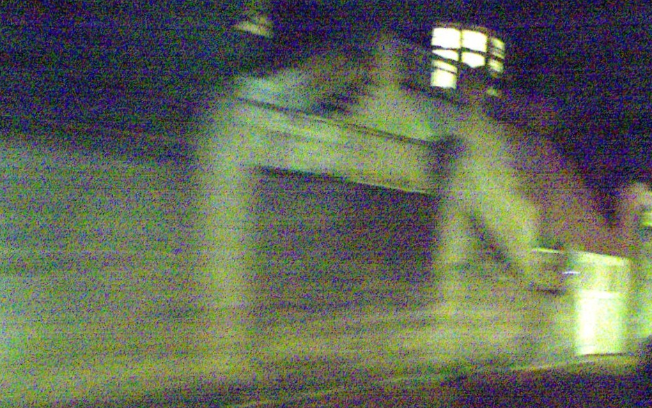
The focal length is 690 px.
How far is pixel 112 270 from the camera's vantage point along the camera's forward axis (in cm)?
602

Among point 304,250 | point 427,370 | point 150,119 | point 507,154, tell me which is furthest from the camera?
point 507,154

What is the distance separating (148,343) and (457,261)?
4.62 meters

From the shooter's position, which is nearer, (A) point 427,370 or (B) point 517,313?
(A) point 427,370

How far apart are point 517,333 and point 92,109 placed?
6.73 m

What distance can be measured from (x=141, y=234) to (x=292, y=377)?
221cm

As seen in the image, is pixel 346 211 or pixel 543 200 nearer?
pixel 346 211

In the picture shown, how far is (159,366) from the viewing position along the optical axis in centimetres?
622

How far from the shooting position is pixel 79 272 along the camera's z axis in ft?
19.1

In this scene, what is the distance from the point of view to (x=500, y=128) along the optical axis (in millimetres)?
13219

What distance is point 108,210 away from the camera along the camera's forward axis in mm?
6076

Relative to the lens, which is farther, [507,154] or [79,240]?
[507,154]

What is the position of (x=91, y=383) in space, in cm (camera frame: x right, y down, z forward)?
(-201, 148, 578)

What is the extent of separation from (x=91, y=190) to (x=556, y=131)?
36.8 feet

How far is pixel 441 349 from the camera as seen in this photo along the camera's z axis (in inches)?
352

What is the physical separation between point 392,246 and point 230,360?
8.66 feet

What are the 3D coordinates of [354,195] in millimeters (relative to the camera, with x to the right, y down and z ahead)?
(322, -84, 8072)

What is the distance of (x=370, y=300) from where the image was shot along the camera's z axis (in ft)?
26.6

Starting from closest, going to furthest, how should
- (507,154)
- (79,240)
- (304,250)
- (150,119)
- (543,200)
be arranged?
1. (79,240)
2. (150,119)
3. (304,250)
4. (507,154)
5. (543,200)

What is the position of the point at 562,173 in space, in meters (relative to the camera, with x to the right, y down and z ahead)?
(4.70, -0.57, 14.00)

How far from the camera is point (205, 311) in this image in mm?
6613

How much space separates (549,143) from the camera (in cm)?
1427

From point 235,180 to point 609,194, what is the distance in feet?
29.6
